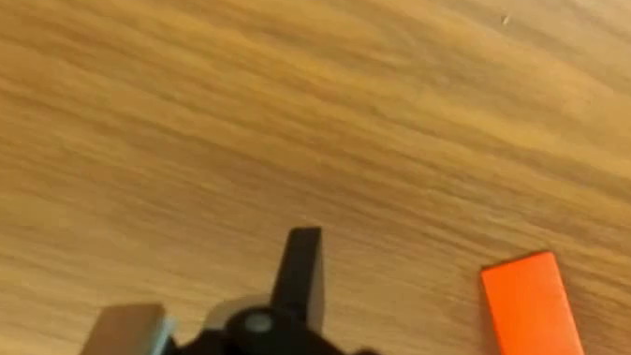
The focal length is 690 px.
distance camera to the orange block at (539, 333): 10.8 inches
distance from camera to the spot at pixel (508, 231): 10.5 inches
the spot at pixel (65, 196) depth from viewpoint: 10.4 inches
